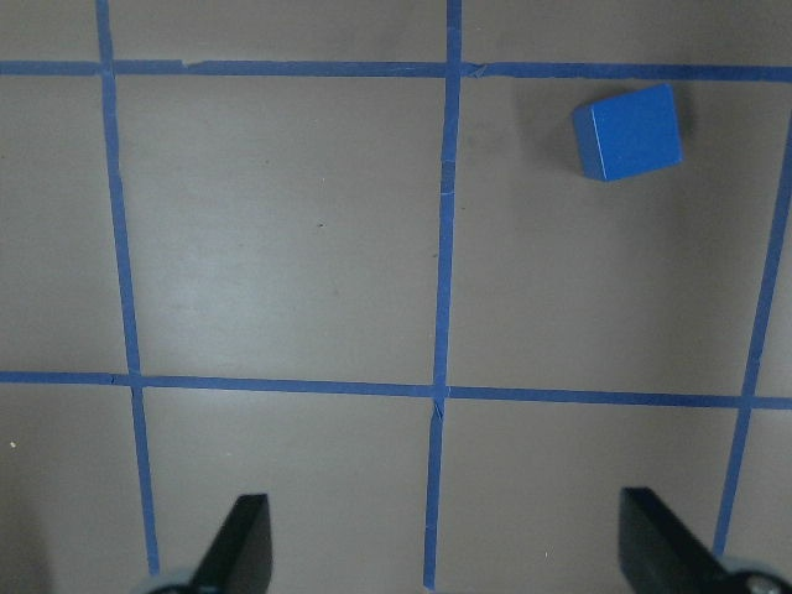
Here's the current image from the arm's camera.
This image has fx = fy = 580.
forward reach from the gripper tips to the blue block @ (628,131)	20.9 centimetres.
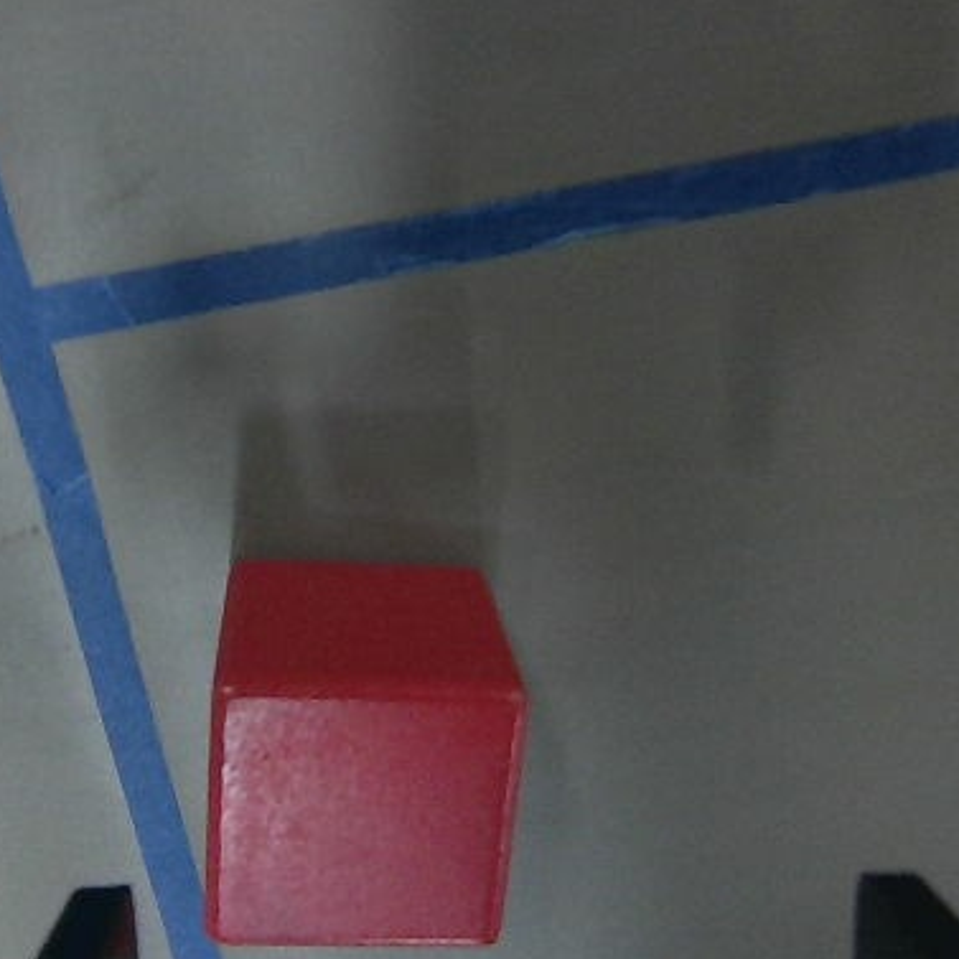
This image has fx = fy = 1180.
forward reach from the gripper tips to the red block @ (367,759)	3.0 centimetres.
